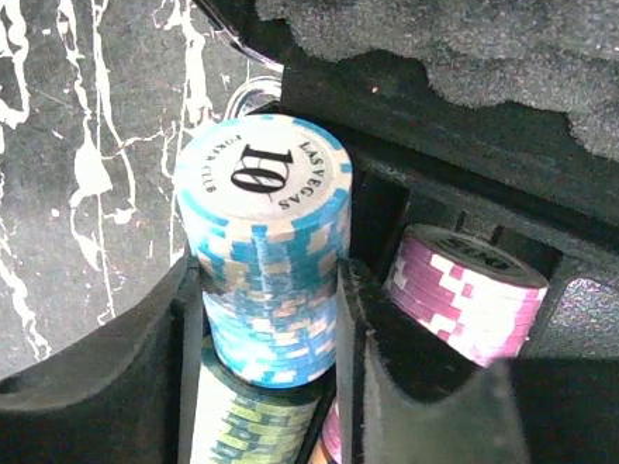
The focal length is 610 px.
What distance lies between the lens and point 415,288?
154mm

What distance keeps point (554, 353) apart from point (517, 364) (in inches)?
6.32

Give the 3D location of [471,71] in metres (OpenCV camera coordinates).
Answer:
(0.036, -0.036, 0.135)

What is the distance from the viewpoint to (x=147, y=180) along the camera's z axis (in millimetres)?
214

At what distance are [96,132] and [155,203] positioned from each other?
0.108 feet

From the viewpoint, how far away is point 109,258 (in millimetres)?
225

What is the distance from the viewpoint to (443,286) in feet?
0.490

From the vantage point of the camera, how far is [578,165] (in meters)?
0.141

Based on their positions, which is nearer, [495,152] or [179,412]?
[179,412]

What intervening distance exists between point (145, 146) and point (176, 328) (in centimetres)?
11.9

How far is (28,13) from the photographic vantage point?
21.1 centimetres

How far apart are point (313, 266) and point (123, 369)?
0.063 metres

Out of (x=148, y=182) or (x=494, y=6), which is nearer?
(x=494, y=6)

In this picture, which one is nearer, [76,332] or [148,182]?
[148,182]

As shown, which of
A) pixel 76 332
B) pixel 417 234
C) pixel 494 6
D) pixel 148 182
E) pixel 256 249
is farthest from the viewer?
pixel 76 332

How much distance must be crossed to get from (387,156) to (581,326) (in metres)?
0.082

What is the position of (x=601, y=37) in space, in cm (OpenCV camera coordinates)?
(4.4, -3.0, 9.1)

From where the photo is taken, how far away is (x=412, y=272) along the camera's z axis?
0.510ft

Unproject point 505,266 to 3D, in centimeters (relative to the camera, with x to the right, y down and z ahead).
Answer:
(5.2, 0.9, 16.2)

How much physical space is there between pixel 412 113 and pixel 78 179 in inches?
5.21

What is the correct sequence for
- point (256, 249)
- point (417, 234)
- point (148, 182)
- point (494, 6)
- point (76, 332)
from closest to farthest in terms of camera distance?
1. point (494, 6)
2. point (256, 249)
3. point (417, 234)
4. point (148, 182)
5. point (76, 332)

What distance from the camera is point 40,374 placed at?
0.259 ft

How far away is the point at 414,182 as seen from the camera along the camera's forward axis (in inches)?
5.94
